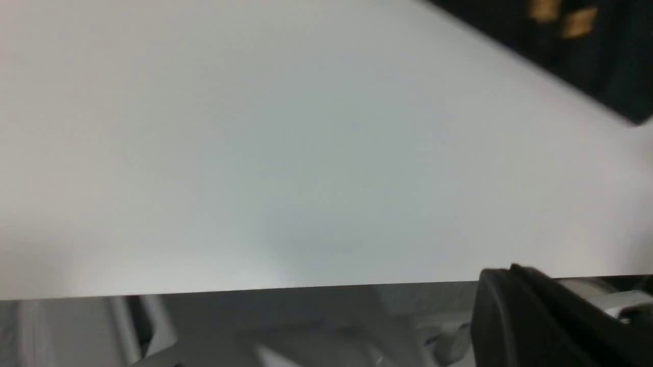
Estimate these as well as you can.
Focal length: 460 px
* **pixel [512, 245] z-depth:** 39.4 cm
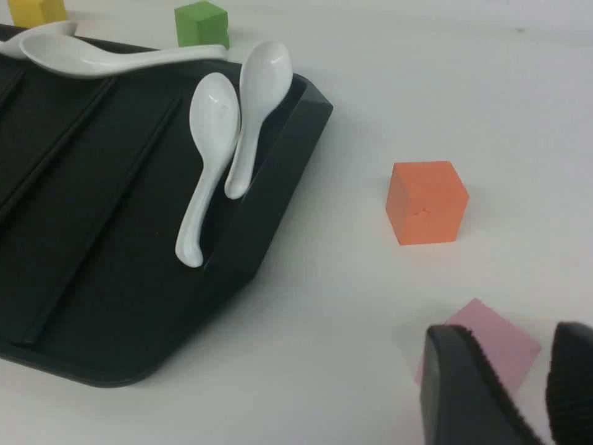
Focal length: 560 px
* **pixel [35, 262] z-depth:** 31.6 cm
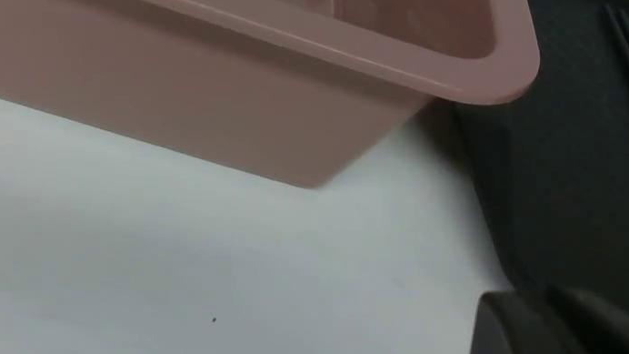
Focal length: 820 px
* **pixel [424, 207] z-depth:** 32.6 cm
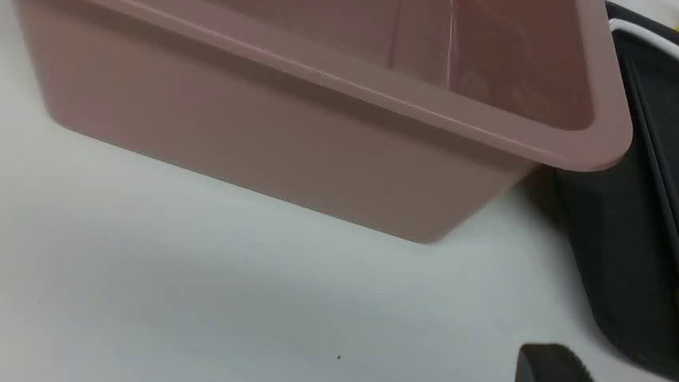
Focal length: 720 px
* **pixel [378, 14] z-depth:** 41.8 cm
